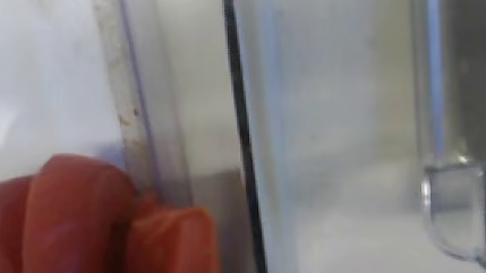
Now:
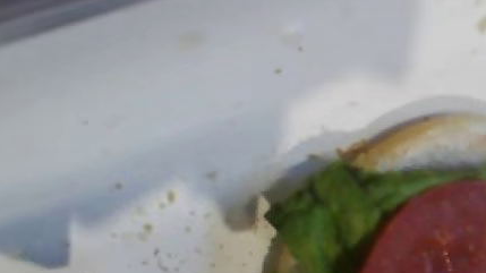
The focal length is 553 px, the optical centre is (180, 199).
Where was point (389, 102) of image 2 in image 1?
out of view
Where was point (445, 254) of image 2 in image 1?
out of view
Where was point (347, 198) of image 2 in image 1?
out of view
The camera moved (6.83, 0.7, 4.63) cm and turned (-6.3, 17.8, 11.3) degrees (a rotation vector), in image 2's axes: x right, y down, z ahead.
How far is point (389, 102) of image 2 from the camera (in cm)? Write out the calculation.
In image 1: out of view, so can't triangulate
Estimated depth ≈ 14.8 cm
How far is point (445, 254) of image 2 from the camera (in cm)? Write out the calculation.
In image 1: out of view, so can't triangulate
Estimated depth ≈ 14.1 cm
